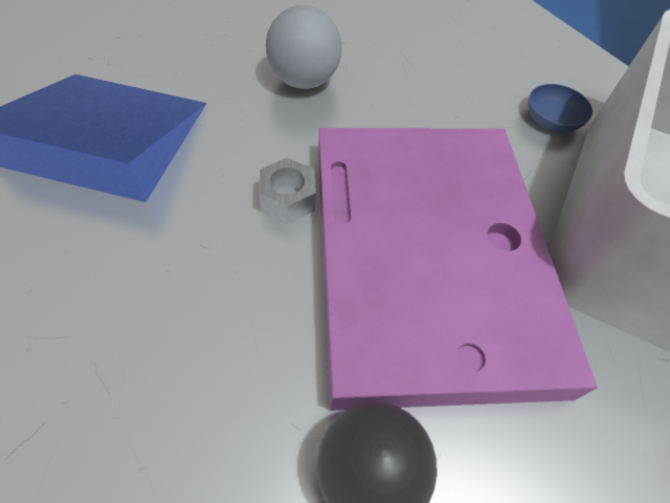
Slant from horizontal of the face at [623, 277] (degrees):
90
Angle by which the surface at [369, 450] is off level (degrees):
13
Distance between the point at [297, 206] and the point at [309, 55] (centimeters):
12.9
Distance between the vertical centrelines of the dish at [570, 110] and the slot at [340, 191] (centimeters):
22.0
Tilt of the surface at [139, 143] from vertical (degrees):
70
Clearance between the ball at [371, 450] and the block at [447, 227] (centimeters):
0.4
